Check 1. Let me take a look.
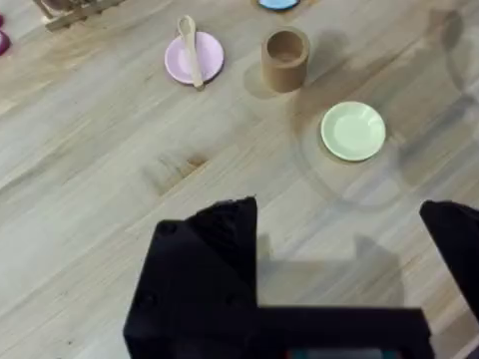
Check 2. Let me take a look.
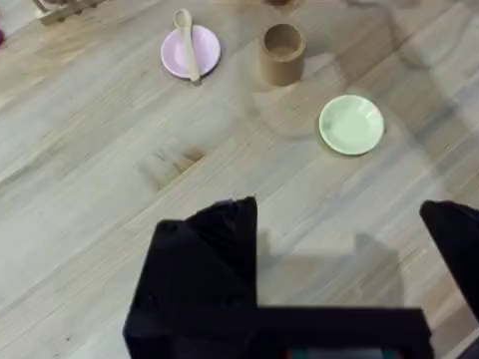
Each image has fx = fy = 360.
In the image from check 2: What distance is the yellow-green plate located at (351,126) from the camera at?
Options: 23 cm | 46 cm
46 cm

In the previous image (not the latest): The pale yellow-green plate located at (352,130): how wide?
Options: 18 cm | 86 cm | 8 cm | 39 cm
8 cm

